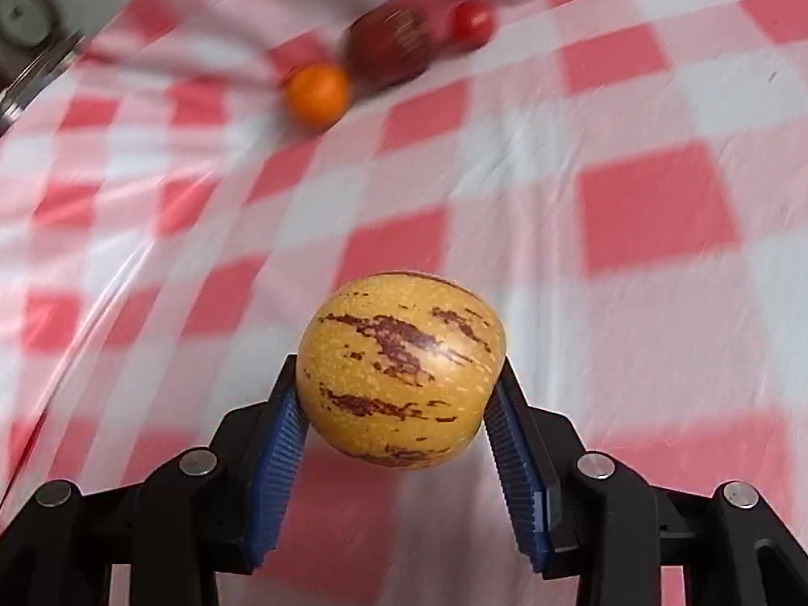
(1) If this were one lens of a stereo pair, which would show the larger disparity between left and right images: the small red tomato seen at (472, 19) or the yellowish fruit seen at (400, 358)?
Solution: the yellowish fruit
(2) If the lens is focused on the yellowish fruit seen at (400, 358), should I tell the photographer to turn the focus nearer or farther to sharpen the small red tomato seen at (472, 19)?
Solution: farther
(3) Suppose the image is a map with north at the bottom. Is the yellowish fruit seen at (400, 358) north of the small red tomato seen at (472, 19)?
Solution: yes
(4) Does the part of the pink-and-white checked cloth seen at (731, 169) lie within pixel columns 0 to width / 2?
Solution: no
